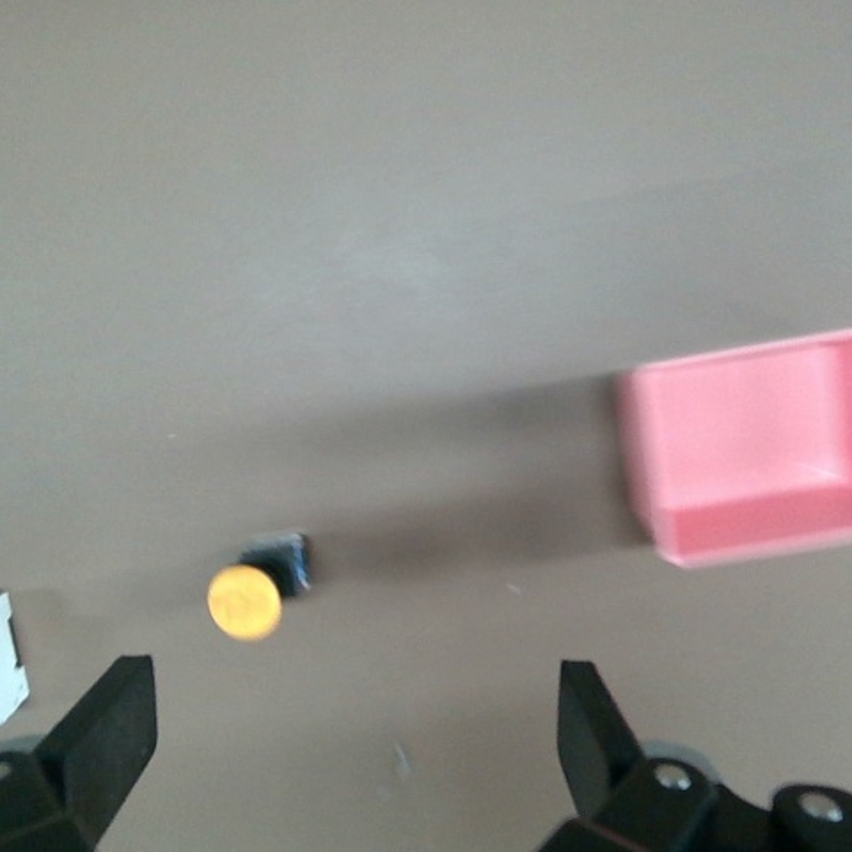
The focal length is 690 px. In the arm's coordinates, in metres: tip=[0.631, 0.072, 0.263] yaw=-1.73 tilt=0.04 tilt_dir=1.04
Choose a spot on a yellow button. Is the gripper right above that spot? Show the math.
Yellow button: pixel (245, 604)
Where the gripper would land: (402, 480)
Offset right in the image ≈ -0.080 m
Offset up in the image ≈ -0.051 m
Image right, in the arm's axes = (cos(yaw), sin(yaw)) = (cos(-1.73), sin(-1.73)) = (-0.159, -0.987)
Image up, in the arm's axes = (-sin(yaw), cos(yaw)) = (0.987, -0.159)
Move = offset right × image right + offset up × image up = -0.080 × (-0.159, -0.987) + (-0.051) × (0.987, -0.159) = (-0.038, 0.087) m
Target = tip + move = (0.631, 0.072) + (-0.038, 0.087) = (0.593, 0.159) m
Distance to move = √((-0.038)² + 0.087²) = 0.095 m
Lined up (within 0.02 m)? 0.095 ≥ 0.02, so no
